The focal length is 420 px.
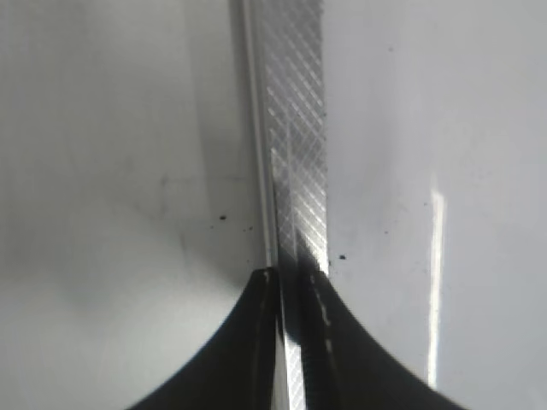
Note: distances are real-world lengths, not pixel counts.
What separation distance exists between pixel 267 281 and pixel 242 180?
2.7 cm

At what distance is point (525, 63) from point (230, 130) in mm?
89

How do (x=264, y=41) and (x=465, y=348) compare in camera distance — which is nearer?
(x=264, y=41)

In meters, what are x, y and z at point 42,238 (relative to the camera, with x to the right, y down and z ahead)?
(-0.057, 0.012, 0.105)

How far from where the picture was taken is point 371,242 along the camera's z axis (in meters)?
0.13

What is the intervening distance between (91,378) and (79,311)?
0.02 meters

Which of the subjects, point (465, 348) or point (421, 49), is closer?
point (421, 49)

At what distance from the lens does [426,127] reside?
0.12 m

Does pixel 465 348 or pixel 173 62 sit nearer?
pixel 173 62

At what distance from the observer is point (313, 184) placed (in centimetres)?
11.0

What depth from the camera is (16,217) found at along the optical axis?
10.2 centimetres

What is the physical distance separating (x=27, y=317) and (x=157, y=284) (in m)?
0.03

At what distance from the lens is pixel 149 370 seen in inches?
4.86

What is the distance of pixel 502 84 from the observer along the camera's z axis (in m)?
0.12

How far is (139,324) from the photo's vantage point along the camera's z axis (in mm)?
118

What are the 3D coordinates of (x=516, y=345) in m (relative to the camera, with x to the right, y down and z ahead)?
(0.090, 0.057, 0.157)

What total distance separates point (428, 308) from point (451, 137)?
5.7 centimetres

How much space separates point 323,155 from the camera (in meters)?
0.11

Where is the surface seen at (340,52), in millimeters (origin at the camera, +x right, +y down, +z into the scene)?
(17, -35, 106)

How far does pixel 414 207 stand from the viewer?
0.13 m
